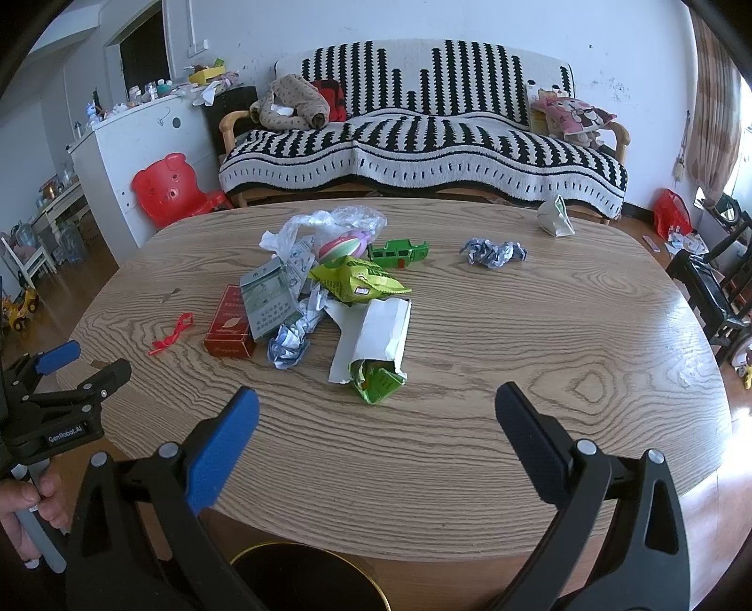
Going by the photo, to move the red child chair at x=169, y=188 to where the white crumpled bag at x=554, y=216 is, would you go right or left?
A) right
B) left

A

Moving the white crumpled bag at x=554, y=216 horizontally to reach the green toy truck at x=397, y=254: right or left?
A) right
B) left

B

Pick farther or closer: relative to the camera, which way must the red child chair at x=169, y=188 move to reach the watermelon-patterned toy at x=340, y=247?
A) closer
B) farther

A

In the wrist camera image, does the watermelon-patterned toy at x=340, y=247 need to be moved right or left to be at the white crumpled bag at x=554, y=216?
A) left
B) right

B

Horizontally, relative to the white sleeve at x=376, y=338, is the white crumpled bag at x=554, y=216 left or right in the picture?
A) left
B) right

B

